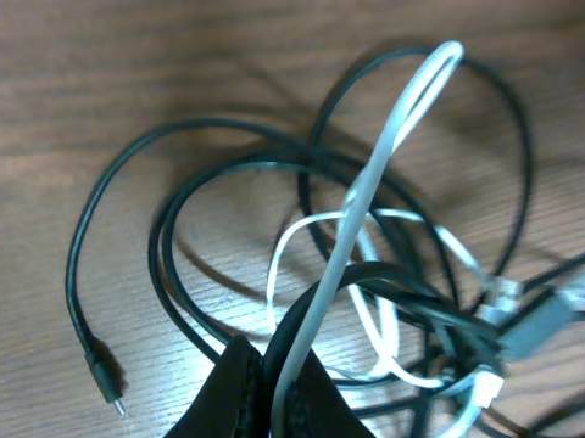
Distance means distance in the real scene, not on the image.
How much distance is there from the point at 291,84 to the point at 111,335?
152 mm

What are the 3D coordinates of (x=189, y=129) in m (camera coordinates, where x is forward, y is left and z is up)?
(0.189, 0.050, 0.043)

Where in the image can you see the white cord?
(389, 135)

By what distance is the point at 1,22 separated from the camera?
173 millimetres

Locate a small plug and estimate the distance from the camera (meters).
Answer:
[105,389], 0.185 meters

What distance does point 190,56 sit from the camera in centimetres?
18.8

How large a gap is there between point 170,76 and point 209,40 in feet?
0.08

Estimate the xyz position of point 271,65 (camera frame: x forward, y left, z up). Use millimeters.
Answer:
(194, 11, 76)

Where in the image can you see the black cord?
(106, 179)

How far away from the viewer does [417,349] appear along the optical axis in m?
0.21

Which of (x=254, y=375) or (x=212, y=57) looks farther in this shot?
(x=212, y=57)

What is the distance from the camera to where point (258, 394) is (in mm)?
74

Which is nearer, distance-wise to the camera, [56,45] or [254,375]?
[254,375]

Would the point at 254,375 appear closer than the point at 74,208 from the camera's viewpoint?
Yes

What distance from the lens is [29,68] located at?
0.578 ft

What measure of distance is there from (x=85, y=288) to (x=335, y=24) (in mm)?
179

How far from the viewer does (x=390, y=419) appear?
213 millimetres

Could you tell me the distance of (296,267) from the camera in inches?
7.92

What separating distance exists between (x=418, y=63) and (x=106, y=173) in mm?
165

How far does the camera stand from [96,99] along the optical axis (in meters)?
0.18
